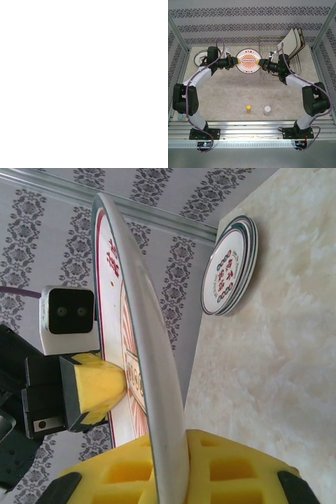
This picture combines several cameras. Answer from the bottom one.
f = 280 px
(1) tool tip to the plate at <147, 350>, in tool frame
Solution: 0.006 meters left; 0.045 meters up; 0.017 meters back.
